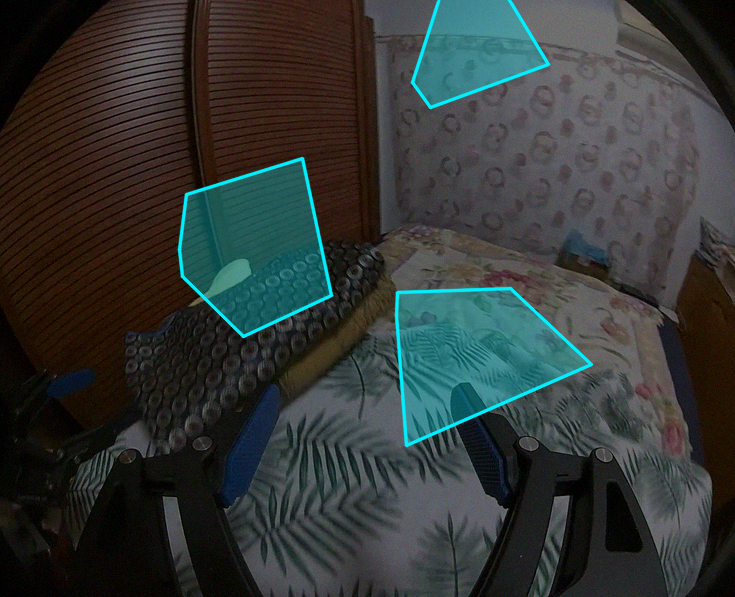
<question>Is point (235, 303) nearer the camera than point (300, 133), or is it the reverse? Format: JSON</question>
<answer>{"answer": "point (235, 303)"}</answer>
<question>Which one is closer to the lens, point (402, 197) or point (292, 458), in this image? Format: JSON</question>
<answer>{"answer": "point (292, 458)"}</answer>
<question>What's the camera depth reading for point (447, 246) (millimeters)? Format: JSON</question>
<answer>{"answer_mm": 1204}</answer>
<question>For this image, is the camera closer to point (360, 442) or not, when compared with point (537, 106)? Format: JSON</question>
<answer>{"answer": true}</answer>
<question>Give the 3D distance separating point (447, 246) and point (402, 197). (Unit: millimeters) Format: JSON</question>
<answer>{"answer_mm": 1088}</answer>
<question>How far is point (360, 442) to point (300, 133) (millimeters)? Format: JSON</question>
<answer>{"answer_mm": 920}</answer>
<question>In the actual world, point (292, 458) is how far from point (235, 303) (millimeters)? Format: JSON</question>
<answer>{"answer_mm": 155}</answer>
